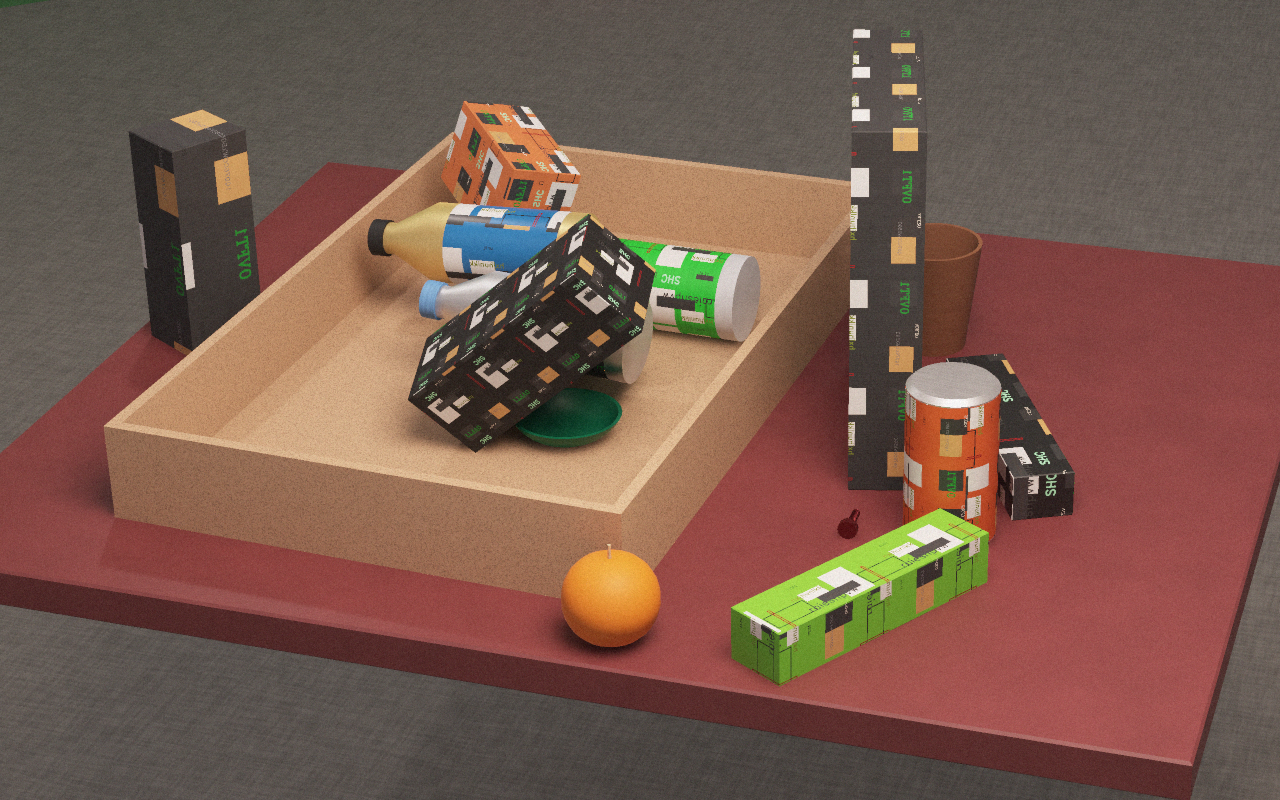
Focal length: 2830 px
[request] Given 4.5 meters, is the bottle seen at (469, 238) nearer the camera than that?
[reply] yep
[request] Given 0.86 meters, is the bolt seen at (849, 525) nearer the camera than that?
[reply] nope
[request] Given 0.8 meters, is pixel (568, 534) nearer the camera than that?
[reply] nope
